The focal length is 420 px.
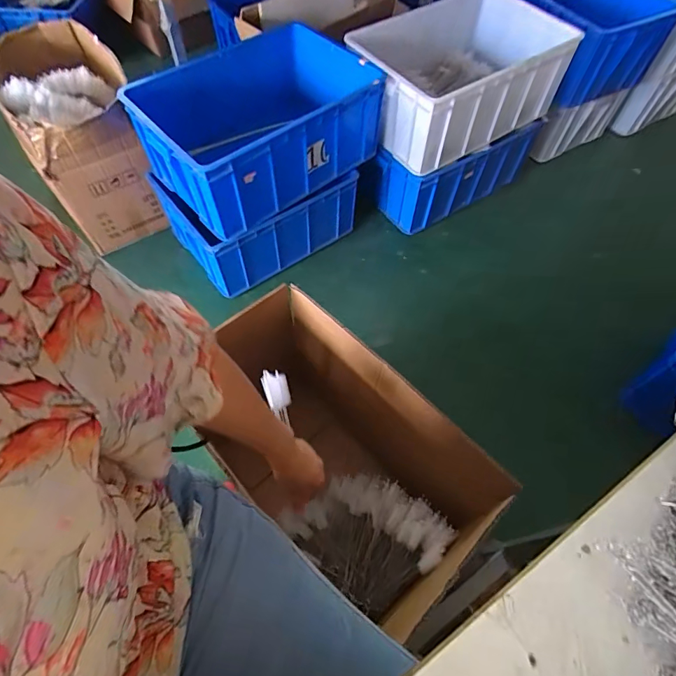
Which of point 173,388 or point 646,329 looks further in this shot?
point 646,329

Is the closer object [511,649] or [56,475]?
[56,475]

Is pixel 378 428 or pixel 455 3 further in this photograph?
pixel 455 3

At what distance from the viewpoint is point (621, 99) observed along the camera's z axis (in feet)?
5.011

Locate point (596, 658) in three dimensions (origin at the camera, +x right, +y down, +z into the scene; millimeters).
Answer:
(170, 211, 275)

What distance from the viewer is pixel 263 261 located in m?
1.306

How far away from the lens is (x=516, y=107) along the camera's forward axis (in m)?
1.258

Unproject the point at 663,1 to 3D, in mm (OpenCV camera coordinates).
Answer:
(876, -906, 1124)

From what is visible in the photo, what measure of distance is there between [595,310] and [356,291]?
31.43 inches

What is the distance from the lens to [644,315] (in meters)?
1.341

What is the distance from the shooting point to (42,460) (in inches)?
7.00

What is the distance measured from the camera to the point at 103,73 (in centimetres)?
127.4

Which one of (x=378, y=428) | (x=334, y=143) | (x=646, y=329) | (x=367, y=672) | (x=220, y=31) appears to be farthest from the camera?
(x=220, y=31)

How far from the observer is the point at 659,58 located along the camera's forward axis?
55.21 inches

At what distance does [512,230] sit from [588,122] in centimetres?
54.5

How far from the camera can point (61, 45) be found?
1280 millimetres

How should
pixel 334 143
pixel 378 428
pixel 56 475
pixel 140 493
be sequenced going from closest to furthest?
pixel 56 475 < pixel 140 493 < pixel 378 428 < pixel 334 143

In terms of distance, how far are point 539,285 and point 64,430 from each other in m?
1.502

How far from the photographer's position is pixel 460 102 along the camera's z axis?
3.656 ft

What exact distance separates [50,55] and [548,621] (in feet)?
5.844

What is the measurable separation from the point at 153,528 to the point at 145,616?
6.0 centimetres

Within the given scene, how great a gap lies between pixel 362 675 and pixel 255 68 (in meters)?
1.491

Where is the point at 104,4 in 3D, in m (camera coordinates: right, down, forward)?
(-1.118, -1.598, 1.999)
